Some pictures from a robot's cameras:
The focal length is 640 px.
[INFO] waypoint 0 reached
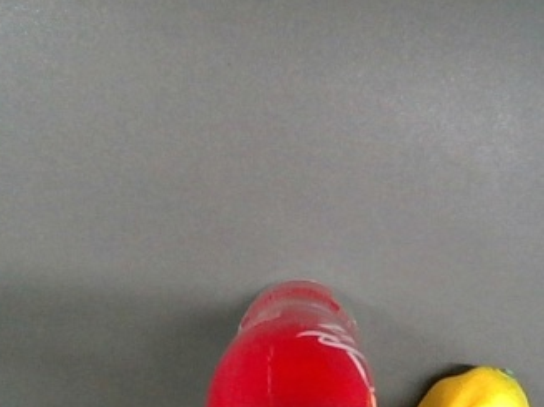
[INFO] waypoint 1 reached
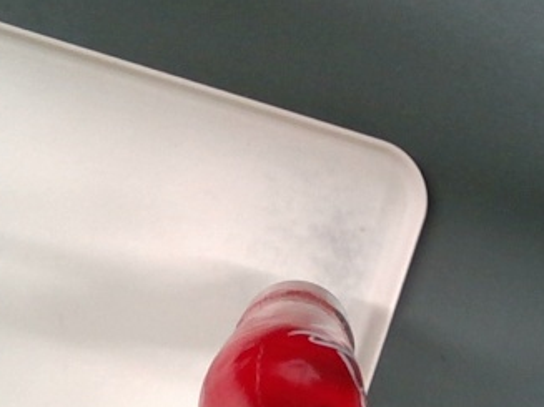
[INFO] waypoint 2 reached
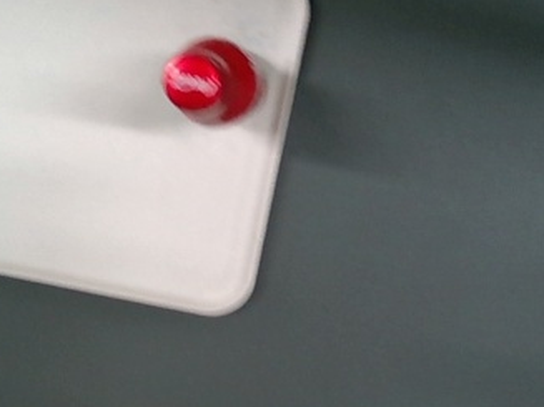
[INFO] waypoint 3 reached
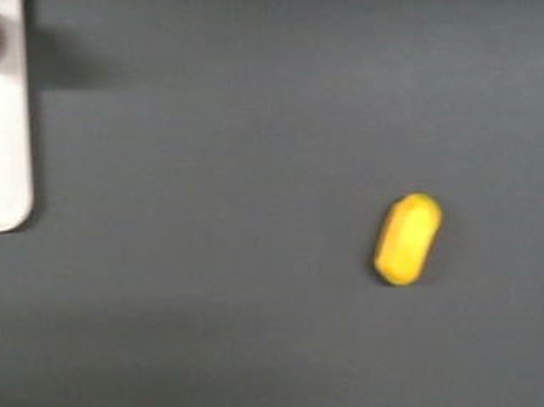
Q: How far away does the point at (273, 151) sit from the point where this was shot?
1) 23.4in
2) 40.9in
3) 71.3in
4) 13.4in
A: 1
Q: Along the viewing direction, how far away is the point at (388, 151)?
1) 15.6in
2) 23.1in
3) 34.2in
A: 2
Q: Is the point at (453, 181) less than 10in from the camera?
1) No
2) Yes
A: 1
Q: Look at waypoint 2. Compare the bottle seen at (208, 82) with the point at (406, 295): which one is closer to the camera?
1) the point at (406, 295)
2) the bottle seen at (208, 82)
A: 2
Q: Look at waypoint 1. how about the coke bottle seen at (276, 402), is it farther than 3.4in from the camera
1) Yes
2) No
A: 1
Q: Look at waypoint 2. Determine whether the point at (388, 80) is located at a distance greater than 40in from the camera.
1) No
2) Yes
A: 1
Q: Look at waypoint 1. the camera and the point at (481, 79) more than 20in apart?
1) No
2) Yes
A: 1
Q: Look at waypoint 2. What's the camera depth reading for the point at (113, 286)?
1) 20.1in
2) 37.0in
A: 1
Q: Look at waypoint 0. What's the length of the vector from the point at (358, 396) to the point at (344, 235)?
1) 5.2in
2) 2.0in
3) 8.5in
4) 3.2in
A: 1
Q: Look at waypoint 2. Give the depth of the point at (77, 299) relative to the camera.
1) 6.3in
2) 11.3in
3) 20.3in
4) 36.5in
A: 3
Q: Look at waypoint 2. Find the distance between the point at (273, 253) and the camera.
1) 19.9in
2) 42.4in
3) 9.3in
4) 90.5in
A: 1
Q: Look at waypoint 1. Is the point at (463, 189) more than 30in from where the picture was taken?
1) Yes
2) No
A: 2
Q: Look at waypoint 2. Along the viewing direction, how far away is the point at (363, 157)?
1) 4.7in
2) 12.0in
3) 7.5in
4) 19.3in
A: 4
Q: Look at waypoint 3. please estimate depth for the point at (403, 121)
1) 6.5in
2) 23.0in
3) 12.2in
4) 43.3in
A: 2
